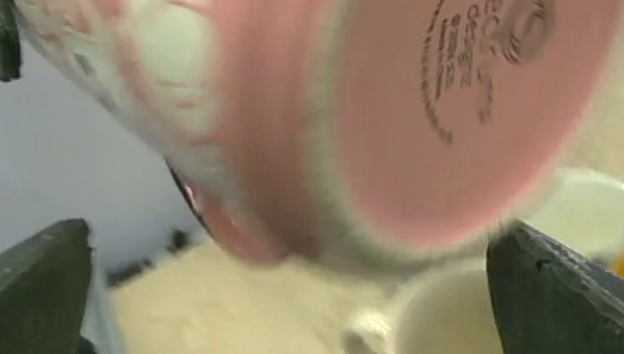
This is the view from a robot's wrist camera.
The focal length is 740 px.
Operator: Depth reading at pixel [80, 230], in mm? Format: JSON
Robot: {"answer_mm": 134}
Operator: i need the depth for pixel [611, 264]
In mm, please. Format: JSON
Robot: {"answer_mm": 446}
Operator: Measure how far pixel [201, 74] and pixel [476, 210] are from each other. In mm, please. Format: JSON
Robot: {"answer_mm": 53}
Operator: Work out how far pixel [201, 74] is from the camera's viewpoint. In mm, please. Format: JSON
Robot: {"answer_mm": 107}
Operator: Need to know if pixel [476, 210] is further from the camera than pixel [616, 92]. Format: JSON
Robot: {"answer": false}
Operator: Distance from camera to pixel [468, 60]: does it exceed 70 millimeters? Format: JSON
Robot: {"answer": true}
